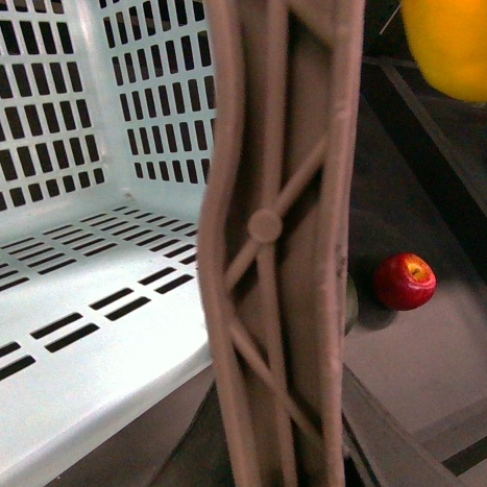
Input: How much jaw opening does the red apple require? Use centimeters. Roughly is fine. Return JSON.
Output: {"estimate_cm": 8}
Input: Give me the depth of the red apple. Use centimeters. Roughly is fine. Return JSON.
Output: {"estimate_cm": 55}
